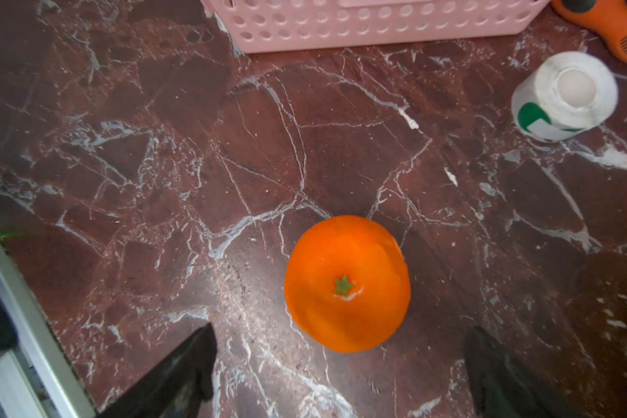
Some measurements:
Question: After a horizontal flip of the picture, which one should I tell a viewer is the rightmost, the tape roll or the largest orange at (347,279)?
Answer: the largest orange

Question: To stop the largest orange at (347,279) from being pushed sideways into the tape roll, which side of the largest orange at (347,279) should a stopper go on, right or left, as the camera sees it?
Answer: right

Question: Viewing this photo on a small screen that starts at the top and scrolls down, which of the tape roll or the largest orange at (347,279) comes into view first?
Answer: the tape roll

